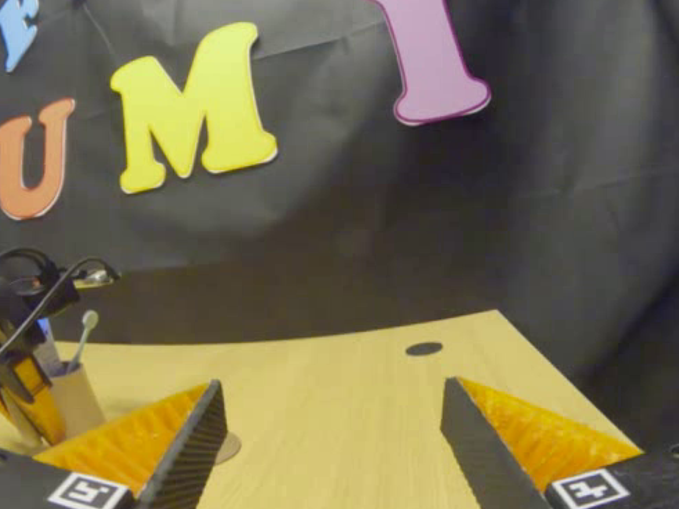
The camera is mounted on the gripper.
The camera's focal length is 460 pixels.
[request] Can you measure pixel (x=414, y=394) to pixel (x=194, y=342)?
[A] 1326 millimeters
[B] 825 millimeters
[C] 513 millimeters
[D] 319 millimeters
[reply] C
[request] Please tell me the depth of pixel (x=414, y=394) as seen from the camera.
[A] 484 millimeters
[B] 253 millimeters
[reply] A
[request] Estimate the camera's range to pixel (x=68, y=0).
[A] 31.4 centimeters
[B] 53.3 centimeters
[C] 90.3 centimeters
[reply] C
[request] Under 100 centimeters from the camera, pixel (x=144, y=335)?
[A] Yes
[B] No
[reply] A
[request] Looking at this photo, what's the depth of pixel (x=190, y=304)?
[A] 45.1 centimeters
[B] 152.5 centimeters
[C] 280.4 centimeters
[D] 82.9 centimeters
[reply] D
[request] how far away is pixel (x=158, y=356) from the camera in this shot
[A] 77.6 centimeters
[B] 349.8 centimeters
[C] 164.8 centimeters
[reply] A
